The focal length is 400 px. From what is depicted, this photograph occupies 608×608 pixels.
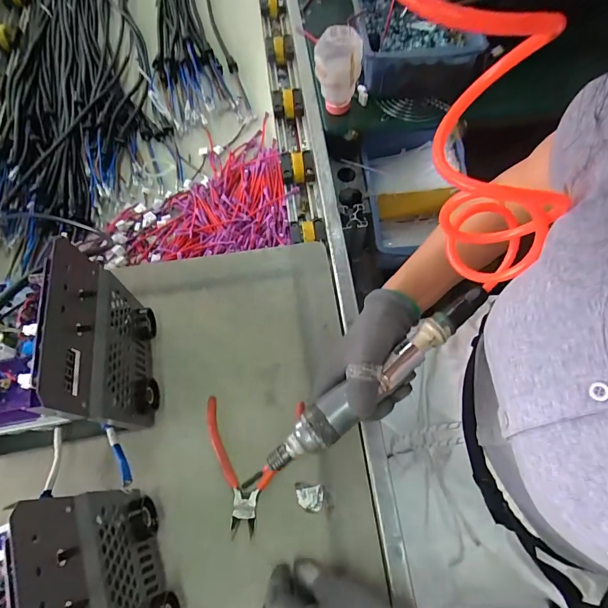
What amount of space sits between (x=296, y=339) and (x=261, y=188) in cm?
29.7

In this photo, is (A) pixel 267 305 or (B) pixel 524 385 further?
(A) pixel 267 305

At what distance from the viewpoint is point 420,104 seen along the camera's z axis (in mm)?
657

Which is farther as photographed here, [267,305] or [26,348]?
[267,305]

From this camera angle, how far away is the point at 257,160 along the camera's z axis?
682mm

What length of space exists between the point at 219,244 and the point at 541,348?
464mm

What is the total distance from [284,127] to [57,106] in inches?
18.02

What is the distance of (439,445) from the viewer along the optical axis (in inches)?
19.66

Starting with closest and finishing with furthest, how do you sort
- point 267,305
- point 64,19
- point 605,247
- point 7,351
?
1. point 605,247
2. point 7,351
3. point 267,305
4. point 64,19

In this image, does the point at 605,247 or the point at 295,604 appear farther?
the point at 295,604

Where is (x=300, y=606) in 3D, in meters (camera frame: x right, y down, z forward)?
(-0.003, 0.267, 0.352)

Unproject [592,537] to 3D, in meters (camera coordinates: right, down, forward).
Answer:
(0.171, 0.138, 0.236)

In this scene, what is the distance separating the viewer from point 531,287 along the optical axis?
284mm

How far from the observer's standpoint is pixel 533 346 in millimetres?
271

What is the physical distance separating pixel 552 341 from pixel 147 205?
62.8 centimetres

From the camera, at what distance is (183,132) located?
755mm

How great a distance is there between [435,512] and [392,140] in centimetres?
56.9

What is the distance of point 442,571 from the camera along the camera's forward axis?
1.563ft

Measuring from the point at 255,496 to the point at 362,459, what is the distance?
0.12 metres

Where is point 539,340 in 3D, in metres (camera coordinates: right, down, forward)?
(0.158, 0.024, 0.268)

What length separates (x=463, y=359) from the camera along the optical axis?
20.31 inches

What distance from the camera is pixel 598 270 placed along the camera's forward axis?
0.802ft

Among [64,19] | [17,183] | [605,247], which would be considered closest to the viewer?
[605,247]
